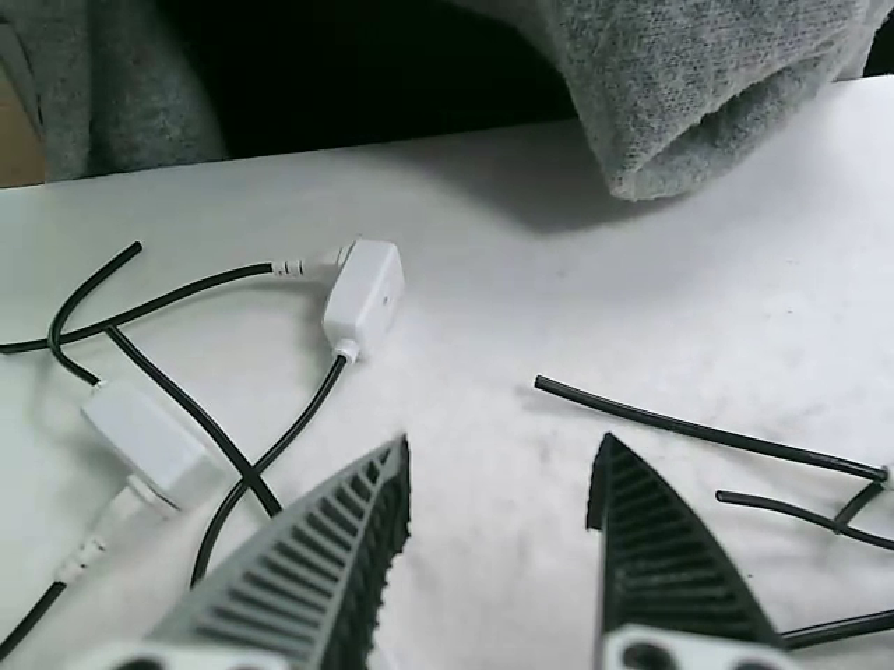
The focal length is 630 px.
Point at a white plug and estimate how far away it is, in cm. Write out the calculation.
Pixel: (368, 292)
Edge pixels: (342, 354), (386, 244)
Size in the image = sqrt((386 - 342)^2 + (354 - 244)^2) = 118 px
Physical size ≈ 4.9 cm
Distance from the camera = focal length * physical size / size in the image = 630 * 4.9 / 118 = 26.2 cm
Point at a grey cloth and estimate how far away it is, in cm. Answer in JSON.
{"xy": [680, 84], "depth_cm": 25.7}
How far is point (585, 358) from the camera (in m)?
0.26
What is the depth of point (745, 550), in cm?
21.4
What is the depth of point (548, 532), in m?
0.22
